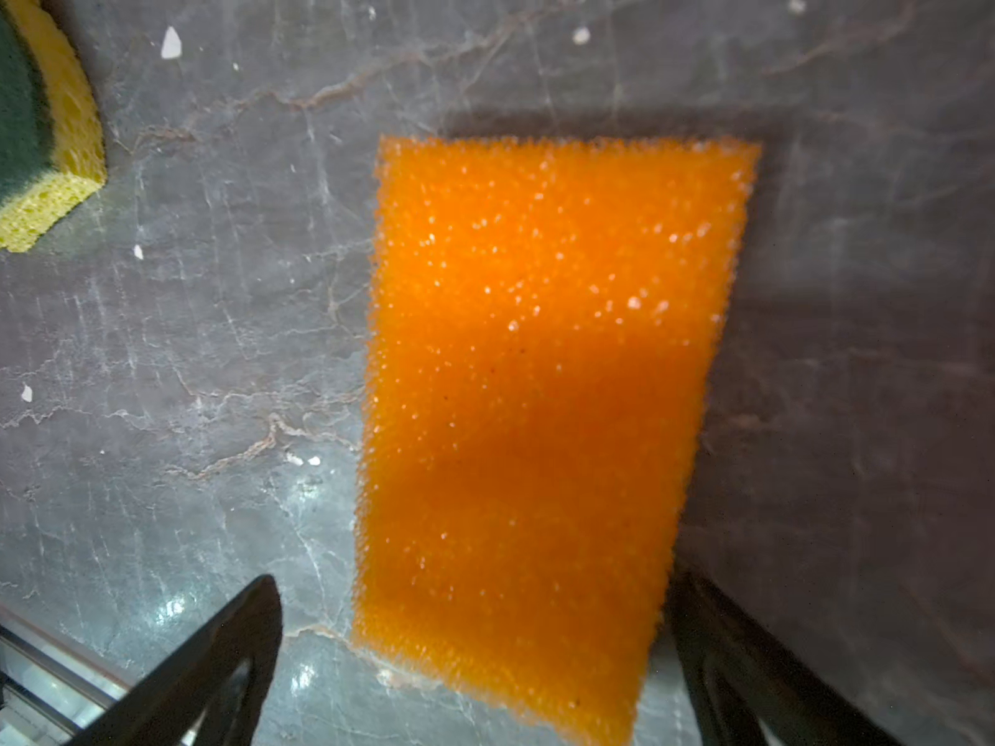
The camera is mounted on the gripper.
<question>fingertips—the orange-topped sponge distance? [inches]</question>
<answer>3</answer>
